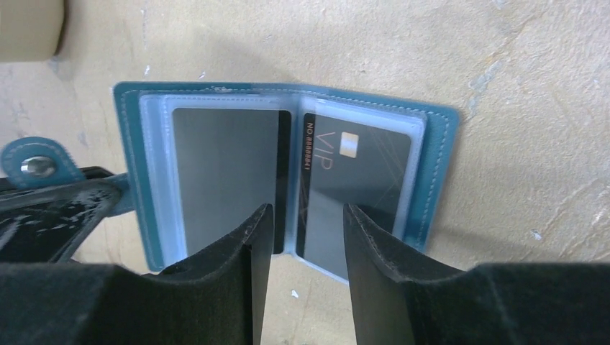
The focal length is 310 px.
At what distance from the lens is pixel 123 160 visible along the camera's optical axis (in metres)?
0.270

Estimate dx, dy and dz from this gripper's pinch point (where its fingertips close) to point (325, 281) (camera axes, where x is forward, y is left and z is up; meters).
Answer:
(0.043, -0.011, -0.049)

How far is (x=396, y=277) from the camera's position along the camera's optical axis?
2.51 inches

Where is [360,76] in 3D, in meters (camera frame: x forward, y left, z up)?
(0.141, -0.022, 0.046)

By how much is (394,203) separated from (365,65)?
63 mm

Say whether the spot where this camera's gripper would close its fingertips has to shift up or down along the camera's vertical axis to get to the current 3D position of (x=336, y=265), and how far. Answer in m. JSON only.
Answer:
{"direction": "down", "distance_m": 0.033}

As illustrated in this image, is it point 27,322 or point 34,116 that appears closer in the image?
point 27,322

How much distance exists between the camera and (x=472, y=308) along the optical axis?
0.125 ft

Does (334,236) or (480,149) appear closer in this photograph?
(480,149)

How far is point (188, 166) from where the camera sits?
5.66 inches

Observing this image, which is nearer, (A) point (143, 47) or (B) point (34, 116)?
(A) point (143, 47)

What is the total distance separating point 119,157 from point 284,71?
0.193 m

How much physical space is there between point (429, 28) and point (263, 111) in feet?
0.253

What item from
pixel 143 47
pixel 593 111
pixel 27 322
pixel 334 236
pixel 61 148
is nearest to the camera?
pixel 27 322

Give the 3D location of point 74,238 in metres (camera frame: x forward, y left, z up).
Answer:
(0.136, 0.104, -0.027)

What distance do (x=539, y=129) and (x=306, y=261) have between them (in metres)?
0.129

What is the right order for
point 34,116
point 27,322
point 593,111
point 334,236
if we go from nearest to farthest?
point 27,322
point 593,111
point 334,236
point 34,116

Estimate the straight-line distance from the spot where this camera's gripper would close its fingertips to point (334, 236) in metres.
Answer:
0.026

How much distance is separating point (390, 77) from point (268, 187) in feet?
0.259

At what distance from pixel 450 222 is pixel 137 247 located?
0.294 metres

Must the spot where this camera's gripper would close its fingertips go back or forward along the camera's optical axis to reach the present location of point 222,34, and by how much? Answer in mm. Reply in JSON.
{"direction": "forward", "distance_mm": 23}

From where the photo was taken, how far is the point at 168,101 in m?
0.134

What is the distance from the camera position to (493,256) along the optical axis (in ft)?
0.444

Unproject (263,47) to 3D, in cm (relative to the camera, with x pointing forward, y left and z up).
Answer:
(16.1, 2.5, 6.8)

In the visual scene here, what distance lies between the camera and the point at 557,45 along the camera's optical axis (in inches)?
4.06

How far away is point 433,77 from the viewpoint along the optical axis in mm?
125

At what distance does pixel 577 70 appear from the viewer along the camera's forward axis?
10.2 centimetres
